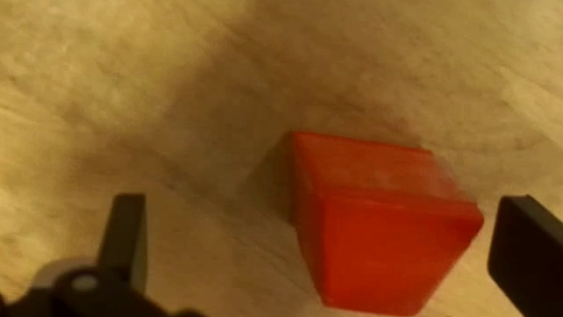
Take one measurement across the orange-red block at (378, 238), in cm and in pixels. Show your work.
True size: about 4.5 cm
Endpoints: (368, 311), (392, 146)
Size in pixels = sqrt((392 - 368)^2 + (311 - 146)^2) = 167 px
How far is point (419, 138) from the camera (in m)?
0.18
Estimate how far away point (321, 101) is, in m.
0.17
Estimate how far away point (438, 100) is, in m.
0.17
